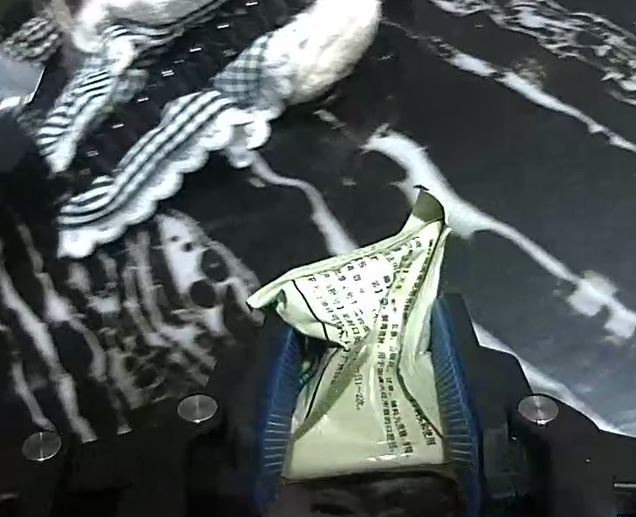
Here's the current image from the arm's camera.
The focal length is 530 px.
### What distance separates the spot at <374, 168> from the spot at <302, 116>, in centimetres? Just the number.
3.9

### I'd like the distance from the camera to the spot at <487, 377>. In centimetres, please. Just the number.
8.6

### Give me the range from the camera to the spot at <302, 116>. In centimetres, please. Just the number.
19.1

